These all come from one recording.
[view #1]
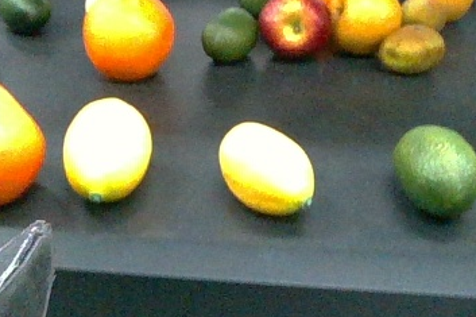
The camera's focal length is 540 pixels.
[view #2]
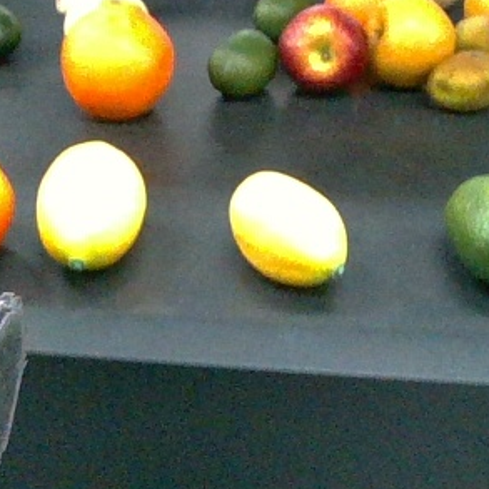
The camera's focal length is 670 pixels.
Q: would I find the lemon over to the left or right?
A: Left.
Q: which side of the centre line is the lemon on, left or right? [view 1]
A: Left.
